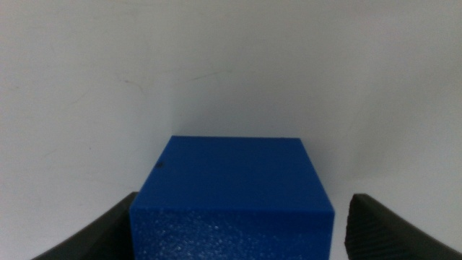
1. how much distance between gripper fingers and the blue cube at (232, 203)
It's 0.040 m.
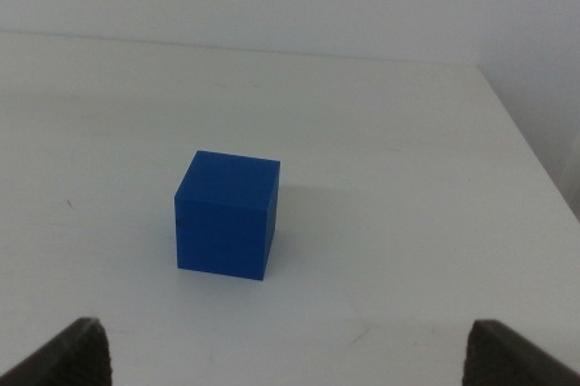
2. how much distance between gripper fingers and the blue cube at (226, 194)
It's 0.191 m.
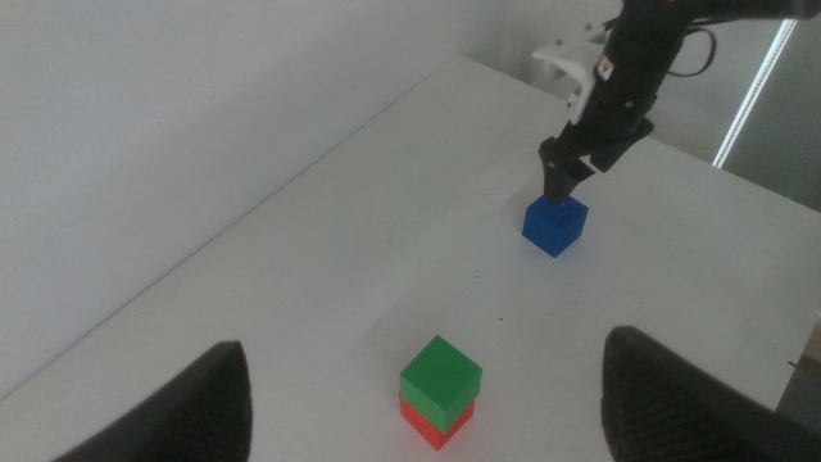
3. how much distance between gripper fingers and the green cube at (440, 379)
It's 0.375 m.
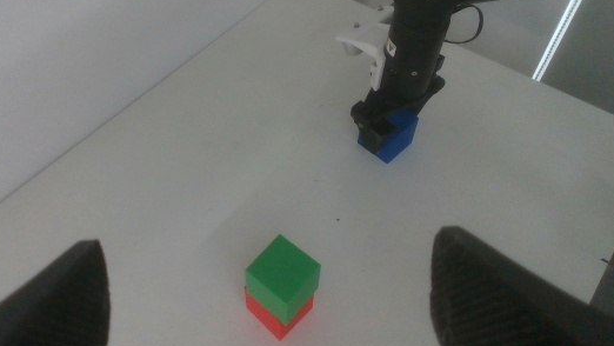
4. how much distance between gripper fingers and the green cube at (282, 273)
It's 0.372 m.
